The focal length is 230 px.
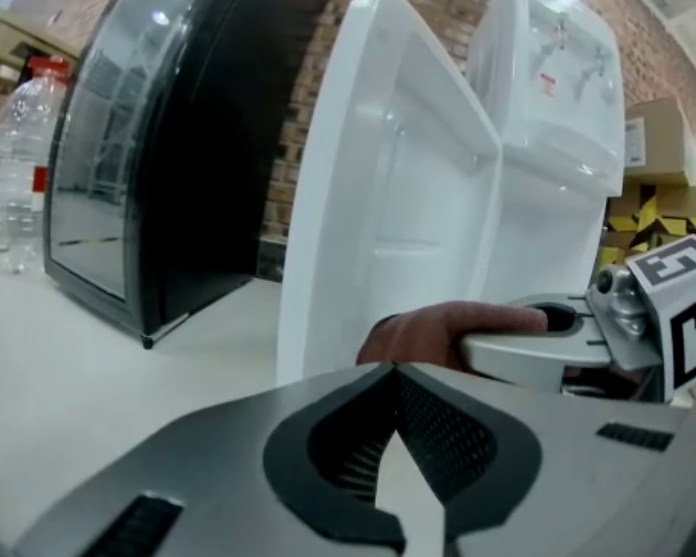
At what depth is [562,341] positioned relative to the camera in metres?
0.106

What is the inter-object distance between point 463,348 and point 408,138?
18.6cm

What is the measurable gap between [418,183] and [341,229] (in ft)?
0.449

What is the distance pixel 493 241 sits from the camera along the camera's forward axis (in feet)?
1.059

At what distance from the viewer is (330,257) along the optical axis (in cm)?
12.6

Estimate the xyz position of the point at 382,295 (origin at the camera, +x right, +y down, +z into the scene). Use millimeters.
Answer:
(34, 17, 230)

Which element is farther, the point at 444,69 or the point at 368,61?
the point at 444,69

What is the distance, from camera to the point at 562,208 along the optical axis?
347 mm

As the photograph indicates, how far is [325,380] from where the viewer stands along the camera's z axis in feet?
0.317

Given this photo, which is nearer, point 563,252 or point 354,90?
point 354,90

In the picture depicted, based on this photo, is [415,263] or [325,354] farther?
[415,263]

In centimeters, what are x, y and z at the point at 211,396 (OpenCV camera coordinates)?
(-18.5, 15.7, 28.7)

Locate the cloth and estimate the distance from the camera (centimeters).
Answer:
(432, 330), 16.2 centimeters

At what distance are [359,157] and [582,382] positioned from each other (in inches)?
7.83

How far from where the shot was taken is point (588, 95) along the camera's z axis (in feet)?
0.685

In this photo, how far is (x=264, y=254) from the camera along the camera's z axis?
695 millimetres

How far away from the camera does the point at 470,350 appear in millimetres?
145

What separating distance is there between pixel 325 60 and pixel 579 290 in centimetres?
94.2
